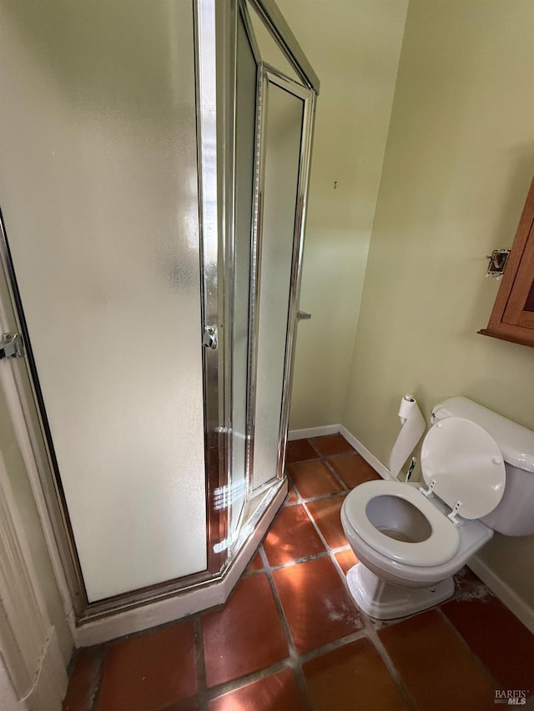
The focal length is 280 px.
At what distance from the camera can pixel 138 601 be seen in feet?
3.35

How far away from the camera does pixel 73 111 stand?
61 centimetres

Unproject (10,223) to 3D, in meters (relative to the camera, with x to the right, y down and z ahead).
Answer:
(-0.56, -0.29, 0.61)

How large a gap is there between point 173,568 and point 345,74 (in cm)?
255

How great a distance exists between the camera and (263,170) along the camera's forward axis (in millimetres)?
1005

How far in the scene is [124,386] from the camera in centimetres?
81

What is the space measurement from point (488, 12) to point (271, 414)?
198 centimetres

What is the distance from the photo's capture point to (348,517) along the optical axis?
1.10m

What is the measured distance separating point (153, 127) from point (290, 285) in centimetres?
81

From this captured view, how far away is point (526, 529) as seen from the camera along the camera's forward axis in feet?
3.38

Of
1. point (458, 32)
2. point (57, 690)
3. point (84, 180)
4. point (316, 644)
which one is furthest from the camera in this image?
point (458, 32)

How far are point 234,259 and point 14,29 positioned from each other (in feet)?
1.98

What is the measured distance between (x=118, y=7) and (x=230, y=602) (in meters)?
1.84

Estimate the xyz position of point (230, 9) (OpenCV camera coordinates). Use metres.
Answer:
(-0.09, -0.83, 0.67)

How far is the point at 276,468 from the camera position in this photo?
1.65 m

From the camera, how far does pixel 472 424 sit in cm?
114

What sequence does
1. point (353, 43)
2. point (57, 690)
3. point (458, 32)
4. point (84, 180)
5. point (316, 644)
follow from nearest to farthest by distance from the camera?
point (84, 180) → point (57, 690) → point (316, 644) → point (458, 32) → point (353, 43)

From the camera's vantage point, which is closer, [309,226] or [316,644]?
[316,644]

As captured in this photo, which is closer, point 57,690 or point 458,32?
point 57,690

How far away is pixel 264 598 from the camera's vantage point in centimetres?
118

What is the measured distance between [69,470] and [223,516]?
0.55 metres

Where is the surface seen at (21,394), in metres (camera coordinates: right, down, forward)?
(-0.61, 0.10, 0.70)

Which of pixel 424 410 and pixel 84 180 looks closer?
pixel 84 180
